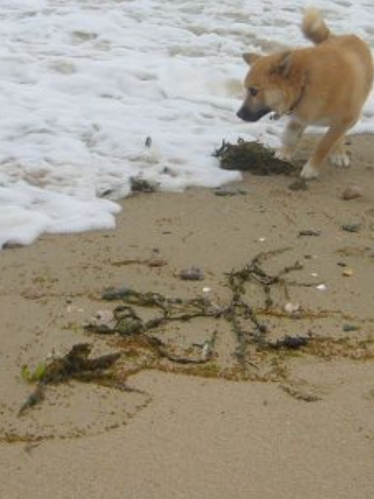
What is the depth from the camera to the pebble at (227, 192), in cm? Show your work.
Opposite edges: (212, 191), (246, 191)
Actual span across the view ≈ 19.4 cm
Span in the image = 246 - 212 = 34 px
Focal length ≈ 940 px
Distance from the camera = focal length * actual span / span in the image = 940 * 19.4 / 34 = 536.4 cm
